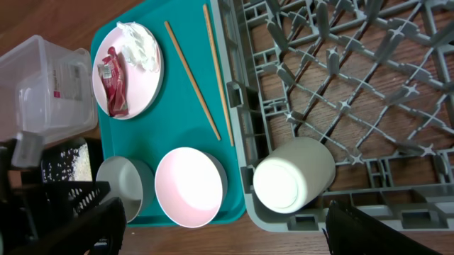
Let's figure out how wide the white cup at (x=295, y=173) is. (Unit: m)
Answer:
0.058
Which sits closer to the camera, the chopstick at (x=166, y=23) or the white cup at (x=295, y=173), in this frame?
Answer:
white cup
